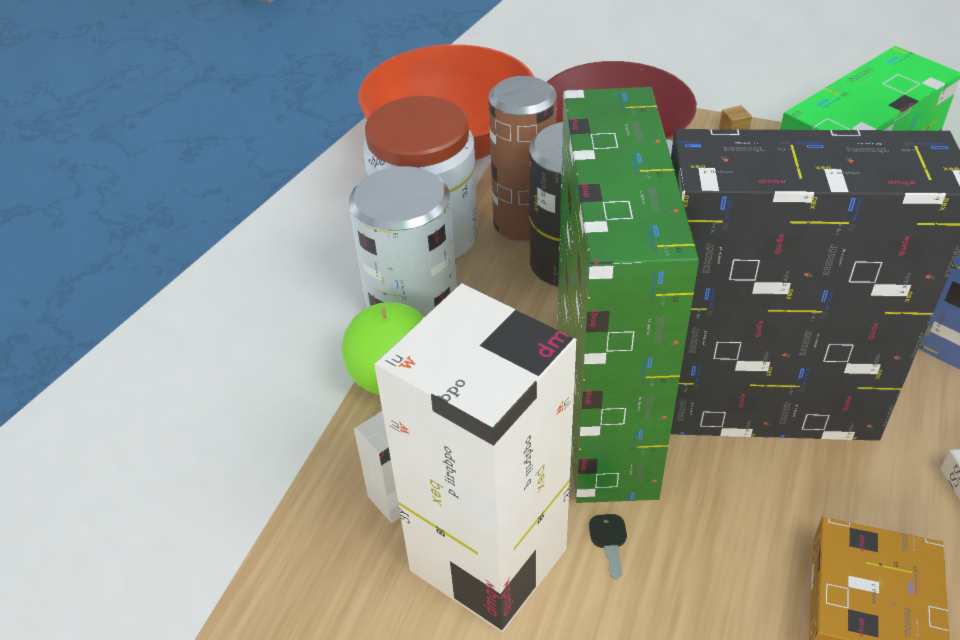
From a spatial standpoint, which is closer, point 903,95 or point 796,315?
point 796,315

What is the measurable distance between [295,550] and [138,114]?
6.778ft

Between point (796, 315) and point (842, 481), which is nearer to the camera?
point (796, 315)

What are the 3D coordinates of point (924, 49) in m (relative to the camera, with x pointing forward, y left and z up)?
(1.020, -0.474, 0.289)

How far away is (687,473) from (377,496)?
0.208 metres

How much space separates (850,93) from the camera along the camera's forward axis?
0.840m

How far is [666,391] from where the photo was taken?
55.3 cm

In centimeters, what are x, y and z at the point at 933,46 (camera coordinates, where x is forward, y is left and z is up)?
(102.4, -48.6, 29.3)

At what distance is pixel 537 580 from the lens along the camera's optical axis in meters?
0.584

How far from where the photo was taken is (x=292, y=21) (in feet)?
8.985

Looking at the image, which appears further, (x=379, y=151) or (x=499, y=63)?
(x=499, y=63)

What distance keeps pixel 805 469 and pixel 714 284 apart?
0.543 ft

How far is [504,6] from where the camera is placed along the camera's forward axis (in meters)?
1.125

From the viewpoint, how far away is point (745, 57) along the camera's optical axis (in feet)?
3.355

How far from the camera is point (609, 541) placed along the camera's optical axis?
608 mm

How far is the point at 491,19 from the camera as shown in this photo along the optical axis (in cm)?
110.3

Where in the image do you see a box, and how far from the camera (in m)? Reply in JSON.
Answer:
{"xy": [481, 449], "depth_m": 0.450}

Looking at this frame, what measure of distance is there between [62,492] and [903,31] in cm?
95.2
